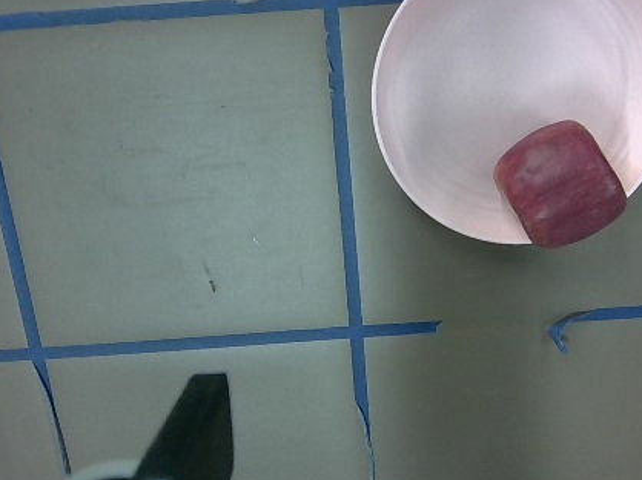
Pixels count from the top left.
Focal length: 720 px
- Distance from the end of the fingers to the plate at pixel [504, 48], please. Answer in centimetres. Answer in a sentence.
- The gap from the gripper tips to the plate at pixel [504, 48] is around 35.3 centimetres.
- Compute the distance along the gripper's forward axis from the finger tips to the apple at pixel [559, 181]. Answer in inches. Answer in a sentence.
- Ignoring sideways offset, the apple at pixel [559, 181] is ahead of the fingertips along the gripper's pointing direction by 10.9 inches.
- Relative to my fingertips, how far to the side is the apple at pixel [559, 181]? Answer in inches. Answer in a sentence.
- With respect to the gripper tips, the lateral displacement of the apple at pixel [559, 181] is 3.2 inches to the right.
